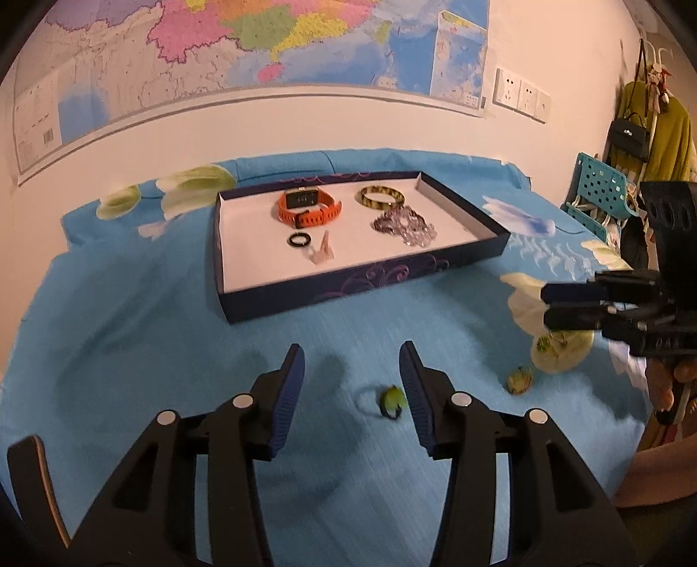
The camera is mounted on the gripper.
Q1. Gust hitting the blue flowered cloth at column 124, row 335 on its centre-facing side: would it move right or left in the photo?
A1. left

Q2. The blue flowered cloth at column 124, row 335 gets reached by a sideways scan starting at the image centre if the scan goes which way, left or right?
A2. left

